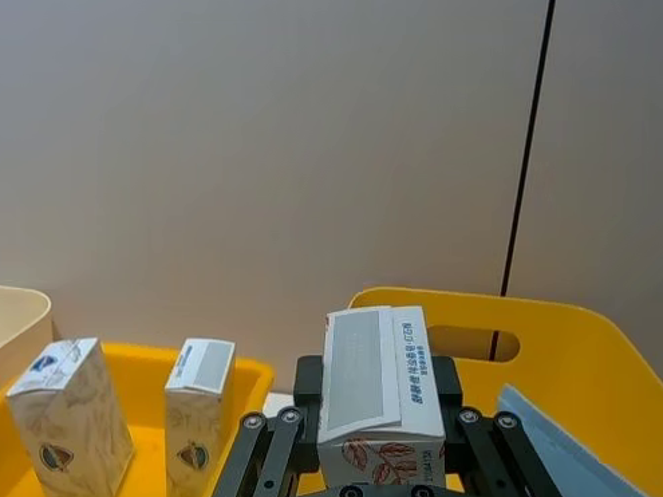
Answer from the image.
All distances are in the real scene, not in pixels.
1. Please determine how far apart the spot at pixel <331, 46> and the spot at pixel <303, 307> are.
approx. 0.211 metres
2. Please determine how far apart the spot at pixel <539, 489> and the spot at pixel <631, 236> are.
approx. 0.326 metres
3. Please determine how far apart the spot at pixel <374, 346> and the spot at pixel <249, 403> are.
approx. 0.213 metres
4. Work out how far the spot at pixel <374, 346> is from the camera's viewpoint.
approx. 0.165 metres
